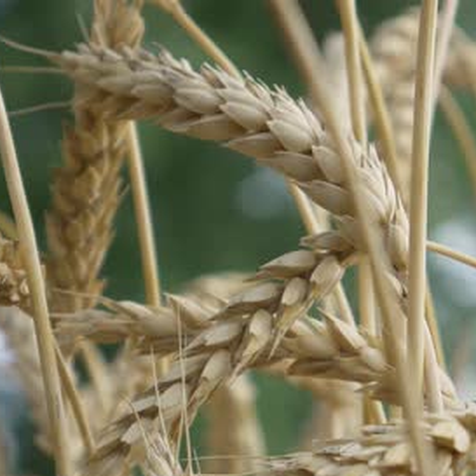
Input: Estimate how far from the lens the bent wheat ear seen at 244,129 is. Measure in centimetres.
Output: Around 35 centimetres.
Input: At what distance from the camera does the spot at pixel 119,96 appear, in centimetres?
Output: Estimated at 37 centimetres.
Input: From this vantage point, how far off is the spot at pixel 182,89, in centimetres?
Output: I'd say 35 centimetres.
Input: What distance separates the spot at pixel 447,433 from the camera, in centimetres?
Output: About 31 centimetres from the camera.
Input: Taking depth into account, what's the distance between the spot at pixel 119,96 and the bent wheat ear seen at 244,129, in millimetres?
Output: Around 38 millimetres, point to point.
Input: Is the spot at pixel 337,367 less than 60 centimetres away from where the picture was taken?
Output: yes
